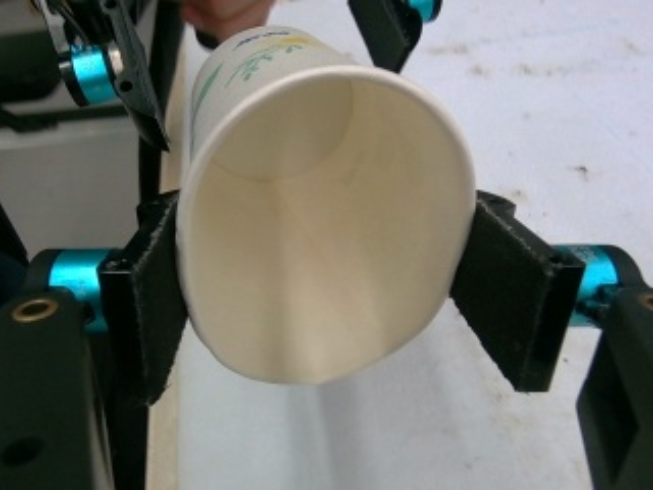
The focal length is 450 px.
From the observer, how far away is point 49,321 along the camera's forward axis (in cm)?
6.0

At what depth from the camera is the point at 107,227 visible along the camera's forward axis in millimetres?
1061

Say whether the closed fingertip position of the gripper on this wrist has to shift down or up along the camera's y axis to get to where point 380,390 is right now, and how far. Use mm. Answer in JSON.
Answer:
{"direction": "down", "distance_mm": 60}

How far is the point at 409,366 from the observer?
213 mm

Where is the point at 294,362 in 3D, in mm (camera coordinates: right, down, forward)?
(-7, 26, 99)

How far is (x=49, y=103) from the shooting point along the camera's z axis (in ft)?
4.47

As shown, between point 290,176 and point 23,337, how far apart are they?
10.4 centimetres

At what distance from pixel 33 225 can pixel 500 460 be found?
1212 mm

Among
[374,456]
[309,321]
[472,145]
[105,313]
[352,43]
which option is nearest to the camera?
[105,313]

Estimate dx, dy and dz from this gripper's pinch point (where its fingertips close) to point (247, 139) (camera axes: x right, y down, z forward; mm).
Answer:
(-23, -39, 24)

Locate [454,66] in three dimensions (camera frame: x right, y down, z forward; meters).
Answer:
(0.105, -0.149, 0.379)

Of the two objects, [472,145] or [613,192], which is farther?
[472,145]

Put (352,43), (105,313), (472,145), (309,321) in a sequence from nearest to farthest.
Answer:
(105,313) < (309,321) < (472,145) < (352,43)

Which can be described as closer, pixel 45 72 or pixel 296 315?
pixel 296 315

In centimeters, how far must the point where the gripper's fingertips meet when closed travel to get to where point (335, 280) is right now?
0.5

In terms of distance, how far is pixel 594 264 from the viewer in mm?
79

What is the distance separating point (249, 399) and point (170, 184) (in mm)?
162

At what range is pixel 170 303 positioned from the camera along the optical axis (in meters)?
0.08

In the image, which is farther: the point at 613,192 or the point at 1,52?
the point at 1,52

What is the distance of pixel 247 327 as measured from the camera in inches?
3.83

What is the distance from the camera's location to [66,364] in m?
0.06

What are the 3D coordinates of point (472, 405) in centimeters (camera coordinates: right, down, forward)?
(6.4, 7.1, 20.2)

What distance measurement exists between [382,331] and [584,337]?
0.16m

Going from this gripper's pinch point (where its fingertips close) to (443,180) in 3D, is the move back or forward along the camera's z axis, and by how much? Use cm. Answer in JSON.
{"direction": "back", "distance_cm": 1.8}

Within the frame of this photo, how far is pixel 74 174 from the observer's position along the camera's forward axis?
1.18m

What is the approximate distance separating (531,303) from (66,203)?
1.27m

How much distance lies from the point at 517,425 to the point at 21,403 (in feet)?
0.65
